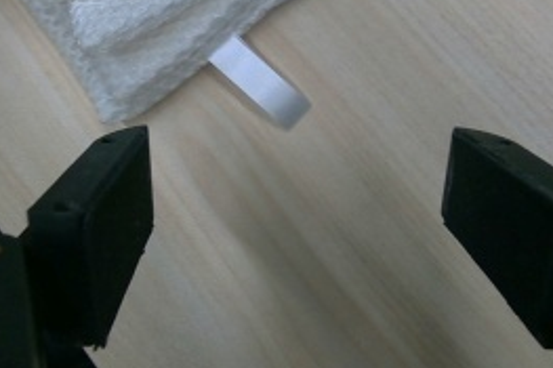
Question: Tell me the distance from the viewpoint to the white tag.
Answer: 130 mm

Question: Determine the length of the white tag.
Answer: 30 mm

